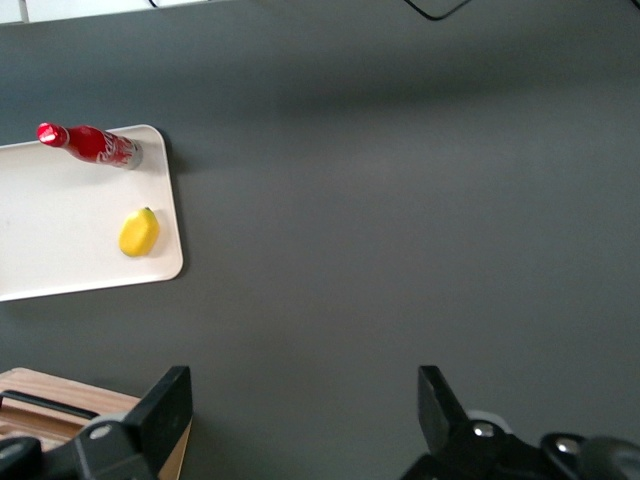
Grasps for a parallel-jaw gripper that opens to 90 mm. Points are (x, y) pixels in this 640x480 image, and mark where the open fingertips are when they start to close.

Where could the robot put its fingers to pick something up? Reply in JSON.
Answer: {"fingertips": [[67, 116], [67, 162]]}

